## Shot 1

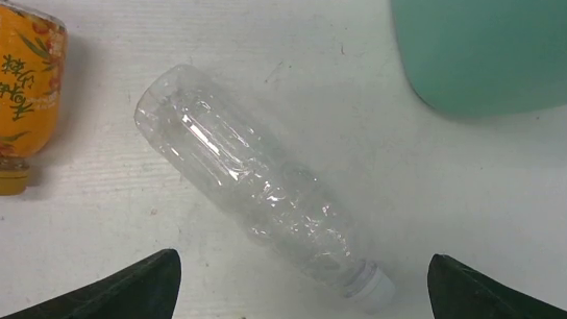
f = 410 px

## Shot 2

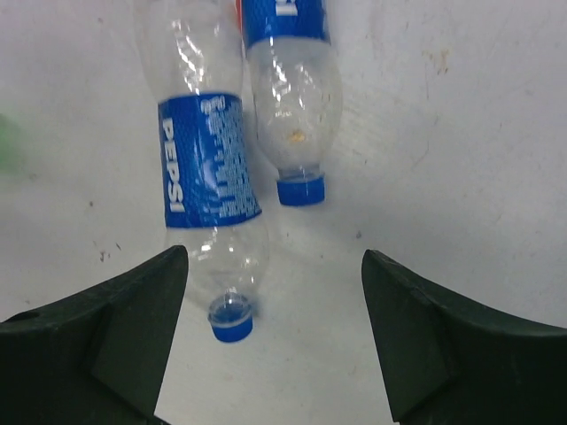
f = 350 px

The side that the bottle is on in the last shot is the left.
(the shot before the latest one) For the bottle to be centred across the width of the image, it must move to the right.
